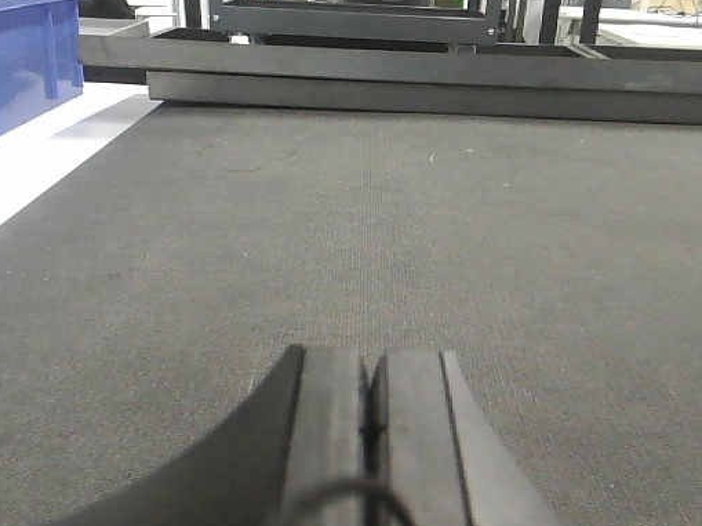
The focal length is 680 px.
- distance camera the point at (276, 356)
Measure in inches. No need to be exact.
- About 15 inches.
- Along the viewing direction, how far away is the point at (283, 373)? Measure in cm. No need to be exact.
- About 11 centimeters.
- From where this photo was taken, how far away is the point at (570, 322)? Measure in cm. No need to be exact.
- About 43 centimeters.
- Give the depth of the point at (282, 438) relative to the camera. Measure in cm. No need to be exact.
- About 9 centimeters.
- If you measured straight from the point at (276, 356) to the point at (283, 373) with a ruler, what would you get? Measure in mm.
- About 282 millimeters.
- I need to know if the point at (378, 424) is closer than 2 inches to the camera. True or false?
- False.
